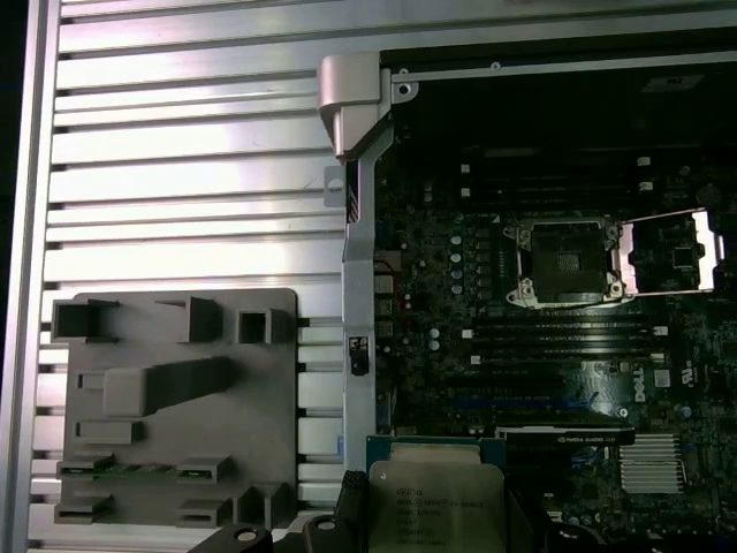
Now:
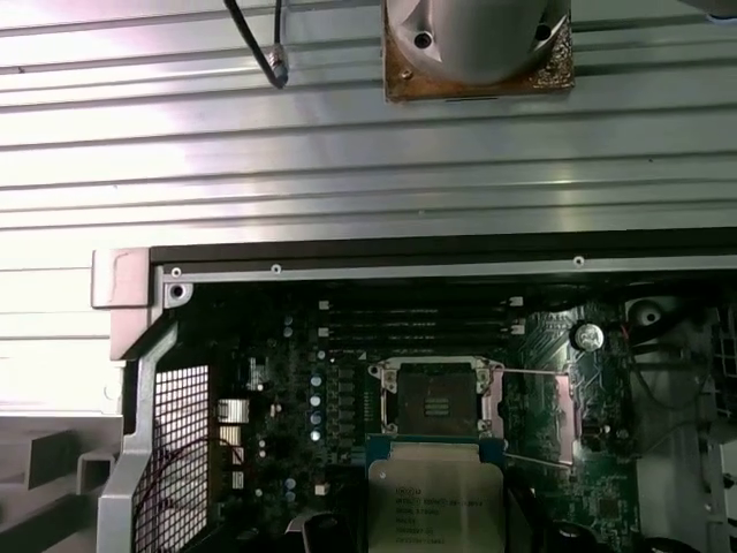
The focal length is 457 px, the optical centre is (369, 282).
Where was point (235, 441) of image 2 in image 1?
[388, 289]
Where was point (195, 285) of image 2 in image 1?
[420, 83]
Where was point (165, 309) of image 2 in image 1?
[392, 105]
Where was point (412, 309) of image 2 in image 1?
[542, 176]
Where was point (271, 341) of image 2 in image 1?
[409, 208]
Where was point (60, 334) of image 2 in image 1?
[196, 216]
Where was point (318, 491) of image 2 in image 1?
[465, 334]
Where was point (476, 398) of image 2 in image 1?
[605, 252]
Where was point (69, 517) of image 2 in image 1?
[217, 375]
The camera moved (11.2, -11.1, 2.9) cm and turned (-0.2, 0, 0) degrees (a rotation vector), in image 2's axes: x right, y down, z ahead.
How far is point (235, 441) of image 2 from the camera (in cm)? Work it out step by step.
Same point in image 1: (388, 289)
Lens distortion: small
With the camera's turn undone = (388, 289) rotated by (0.2, 0, 0) degrees = (388, 287)
Shift in y = 287 − 441 = -154 px
Pixels from centre = 287 − 282 = 5 px
Depth = (focal length × move down − pixels from centre × move ahead) ÷ shift = (457 × (-11.1) − 5 × 2.9) ÷ (-154) = (-5072.7 − 14.5) ÷ (-154) = -5087.2 ÷ (-154) = 33.0 cm
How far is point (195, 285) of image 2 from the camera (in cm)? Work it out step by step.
Same point in image 1: (420, 83)
Lens distortion: small
With the camera's turn undone = (420, 83) rotated by (0.2, 0, 0) degrees = (420, 81)
Shift in x = 420 − 195 = 225 px
Pixels from centre = 420 − 369 = 51 px
Depth = (focal length × move right − pixels from centre × move ahead) ÷ shift = (457 × 11.2 − 51 × 2.9) ÷ 225 = (5118.4 − 147.9) ÷ 225 = 4970.5 ÷ 225 = 22.1 cm
